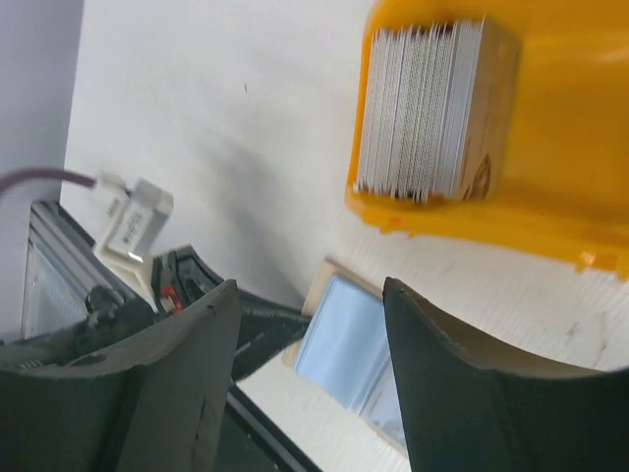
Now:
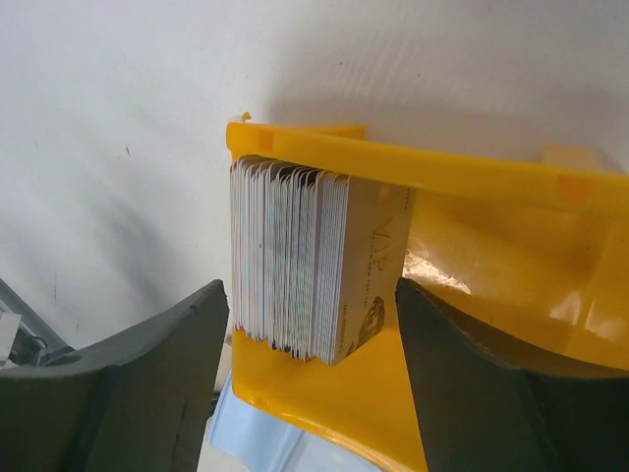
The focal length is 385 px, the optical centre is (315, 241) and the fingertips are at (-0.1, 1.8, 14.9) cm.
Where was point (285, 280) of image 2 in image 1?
[416, 121]
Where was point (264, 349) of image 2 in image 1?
[387, 201]
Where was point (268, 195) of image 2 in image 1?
[408, 49]
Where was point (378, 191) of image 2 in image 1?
[498, 46]
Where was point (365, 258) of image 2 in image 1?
[485, 103]
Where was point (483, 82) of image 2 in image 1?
out of view
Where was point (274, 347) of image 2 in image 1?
[397, 197]
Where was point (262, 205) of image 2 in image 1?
[401, 59]
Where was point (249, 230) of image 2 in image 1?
[385, 87]
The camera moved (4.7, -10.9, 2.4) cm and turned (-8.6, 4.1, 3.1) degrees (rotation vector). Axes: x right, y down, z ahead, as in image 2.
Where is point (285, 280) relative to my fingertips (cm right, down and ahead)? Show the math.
Match in image 1: (416, 121)
Lens distortion: small
Corrected for the turn = (416, 121) rotated by (8.6, -4.1, -3.1) degrees = (384, 52)
Parallax in y = 52 - 280 = -228 px
Pixels from centre = 52 - 241 = -189 px
Depth = (focal length * move down - pixels from centre * move ahead) / parallax = (385 * (-10.9) - (-189) * 2.4) / (-228) = (-4196.5 - (-453.6)) / (-228) = -3742.9 / (-228) = 16.4 cm
Right of the camera = (x - centre x) * depth / focal length = (285 - 315) * 16.4 / 385 = -1.3 cm
Down from the camera = (y - centre y) * depth / focal length = (280 - 241) * 16.4 / 385 = 1.7 cm
From the fingertips = (right, down, depth) - fingertips = (-1.3, 1.7, 16.4) - (-0.1, 1.8, 14.9) = (-1.2, -0.1, 1.5) cm
Is that point where the fingertips would close? maybe
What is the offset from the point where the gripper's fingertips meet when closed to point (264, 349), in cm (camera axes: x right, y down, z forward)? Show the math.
Match in image 1: (387, 201)
Lens distortion: small
Corrected for the turn = (387, 201) rotated by (8.6, -4.1, -3.1) degrees = (357, 139)
Parallax in y = 139 - 349 = -210 px
Pixels from centre = 139 - 241 = -102 px
Depth = (focal length * move down - pixels from centre * move ahead) / parallax = (385 * (-10.9) - (-102) * 2.4) / (-210) = (-4196.5 - (-244.8)) / (-210) = -3951.7 / (-210) = 18.8 cm
Right of the camera = (x - centre x) * depth / focal length = (264 - 315) * 18.8 / 385 = -2.5 cm
Down from the camera = (y - centre y) * depth / focal length = (349 - 241) * 18.8 / 385 = 5.3 cm
From the fingertips = (right, down, depth) - fingertips = (-2.5, 5.3, 18.8) - (-0.1, 1.8, 14.9) = (-2.4, 3.5, 3.9) cm
Is that point where the fingertips would close? no
